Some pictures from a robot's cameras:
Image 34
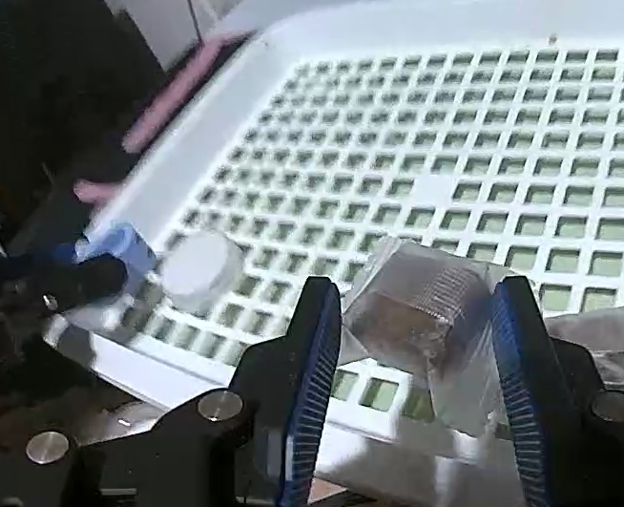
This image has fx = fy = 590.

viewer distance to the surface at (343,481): 15.2 cm
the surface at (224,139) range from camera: 33.8 cm
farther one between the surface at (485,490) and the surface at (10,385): the surface at (10,385)
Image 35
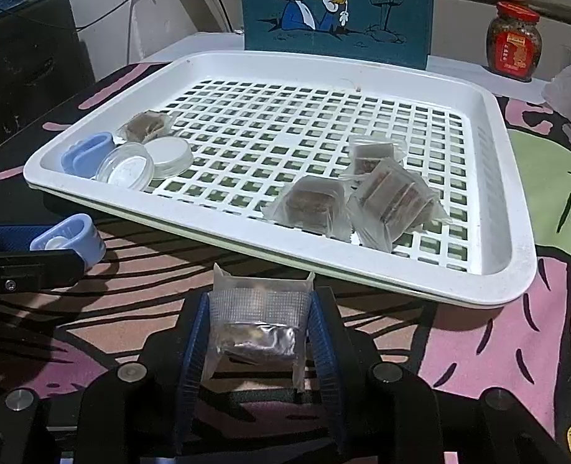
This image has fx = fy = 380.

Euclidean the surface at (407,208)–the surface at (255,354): 10.1 cm
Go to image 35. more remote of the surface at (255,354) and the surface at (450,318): the surface at (450,318)
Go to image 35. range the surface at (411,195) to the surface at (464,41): 150.4 cm
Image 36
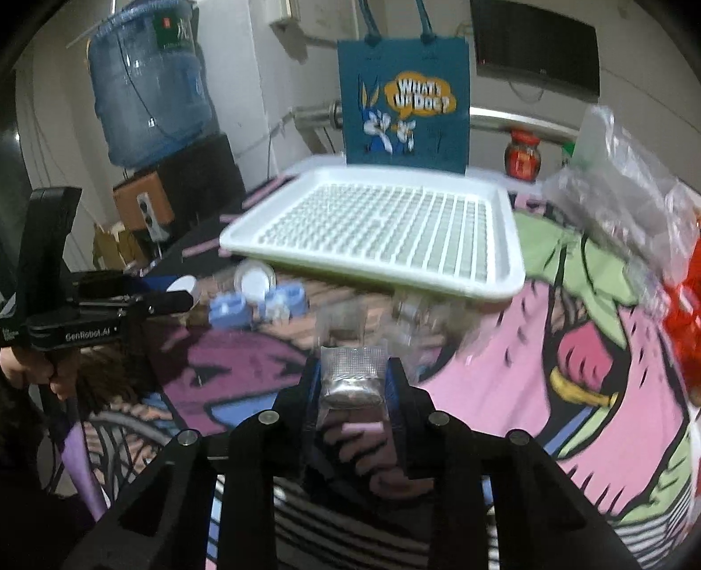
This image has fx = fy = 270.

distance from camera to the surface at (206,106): 44.2 cm
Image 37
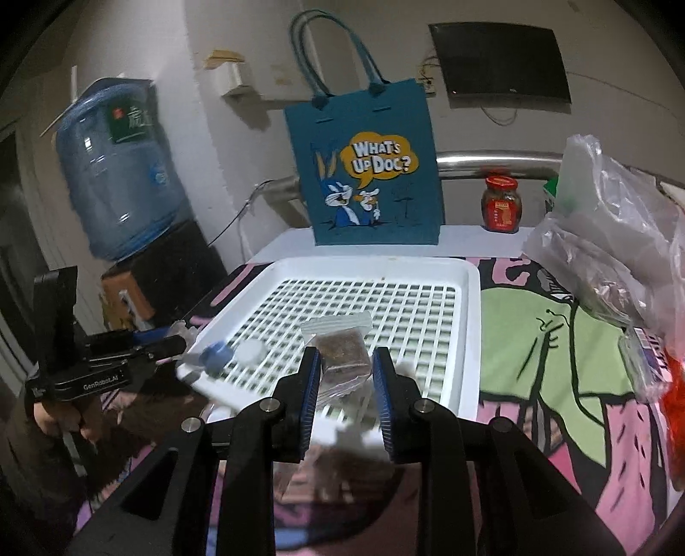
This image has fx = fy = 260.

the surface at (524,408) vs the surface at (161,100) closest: the surface at (524,408)
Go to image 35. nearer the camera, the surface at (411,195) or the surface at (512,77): the surface at (411,195)
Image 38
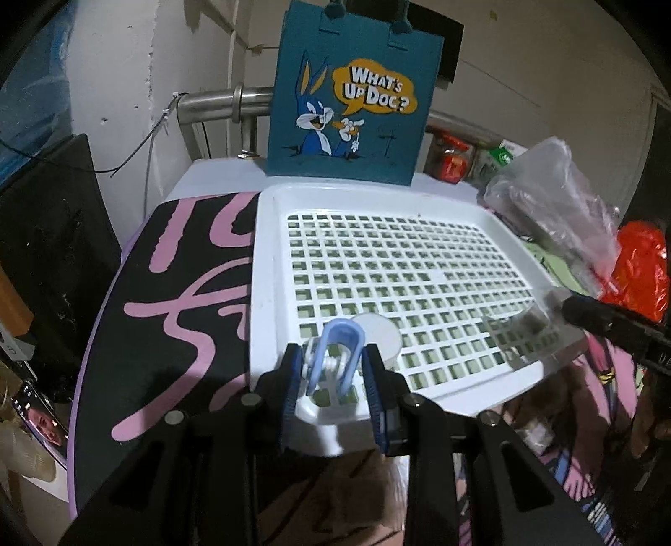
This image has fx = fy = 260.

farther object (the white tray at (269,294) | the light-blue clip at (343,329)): the white tray
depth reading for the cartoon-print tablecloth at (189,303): 17.8 cm
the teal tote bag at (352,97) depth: 32.5 cm
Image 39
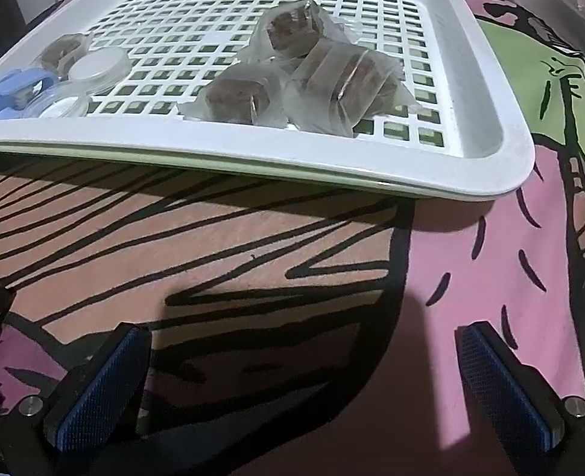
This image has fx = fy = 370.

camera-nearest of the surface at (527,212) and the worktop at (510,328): the worktop at (510,328)
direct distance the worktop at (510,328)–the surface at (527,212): 5.8 cm
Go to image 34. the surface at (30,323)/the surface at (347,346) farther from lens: the surface at (30,323)
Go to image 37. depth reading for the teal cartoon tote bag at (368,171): 44.3 cm
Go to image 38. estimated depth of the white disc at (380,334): 15.7 cm
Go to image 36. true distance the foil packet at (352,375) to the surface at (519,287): 15.3 cm
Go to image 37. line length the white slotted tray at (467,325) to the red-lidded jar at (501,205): 30.6 cm
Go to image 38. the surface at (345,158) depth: 39.0 cm
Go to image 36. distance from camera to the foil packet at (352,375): 11.4 cm
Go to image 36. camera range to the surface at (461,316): 19.3 cm
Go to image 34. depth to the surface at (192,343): 24.6 cm
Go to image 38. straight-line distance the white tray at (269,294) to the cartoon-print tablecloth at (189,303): 7.8 cm
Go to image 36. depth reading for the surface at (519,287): 18.4 cm
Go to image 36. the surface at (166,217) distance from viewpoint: 42.9 cm
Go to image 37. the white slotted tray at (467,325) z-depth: 22.2 cm
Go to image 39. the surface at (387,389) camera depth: 10.5 cm
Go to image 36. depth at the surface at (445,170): 48.9 cm
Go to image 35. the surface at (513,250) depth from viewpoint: 15.5 cm
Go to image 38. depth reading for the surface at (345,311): 18.3 cm
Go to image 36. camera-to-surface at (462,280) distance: 19.5 cm
